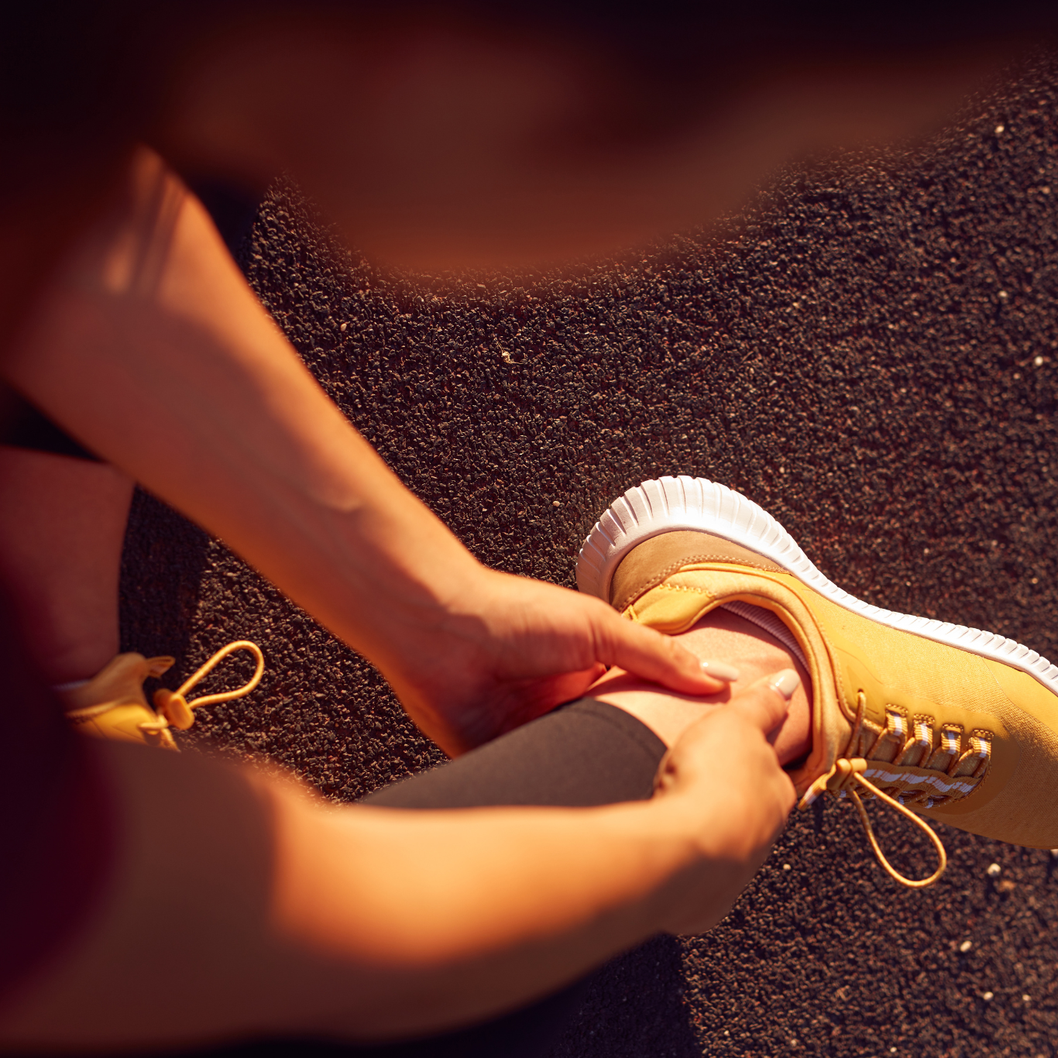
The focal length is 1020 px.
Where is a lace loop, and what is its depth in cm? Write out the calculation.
Position in the image: (902, 809)
Edges: (839, 760), (934, 882)
Apparent span = √((934 − 839)² + (882 − 760)²) = 155 px
Actual span ≈ 6.0 cm
Depth = focal length × actual span / apparent span = 1020 × 6.0 / 155 = 39.5 cm
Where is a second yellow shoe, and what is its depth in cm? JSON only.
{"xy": [872, 673], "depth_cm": 41.7}
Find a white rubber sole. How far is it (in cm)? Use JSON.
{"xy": [787, 552], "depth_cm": 45.8}
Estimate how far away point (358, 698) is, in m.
0.451
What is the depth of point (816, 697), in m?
0.381
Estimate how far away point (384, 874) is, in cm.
20.0
